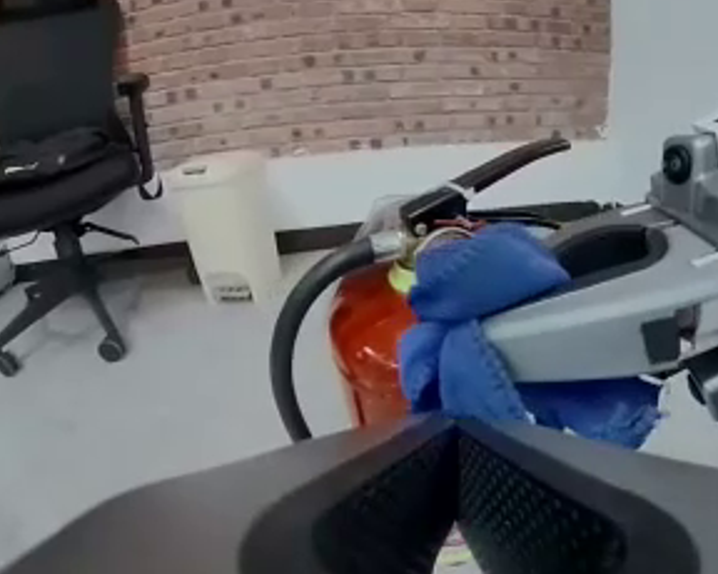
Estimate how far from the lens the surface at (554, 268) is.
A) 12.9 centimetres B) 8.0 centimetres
A
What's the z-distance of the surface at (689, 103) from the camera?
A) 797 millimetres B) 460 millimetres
A
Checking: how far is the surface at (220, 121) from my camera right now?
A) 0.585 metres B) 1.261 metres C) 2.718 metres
B
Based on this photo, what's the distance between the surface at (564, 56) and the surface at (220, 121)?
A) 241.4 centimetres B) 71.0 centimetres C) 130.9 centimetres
C
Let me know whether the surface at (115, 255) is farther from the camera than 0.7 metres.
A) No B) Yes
B
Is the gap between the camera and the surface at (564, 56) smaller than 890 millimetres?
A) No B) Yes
A
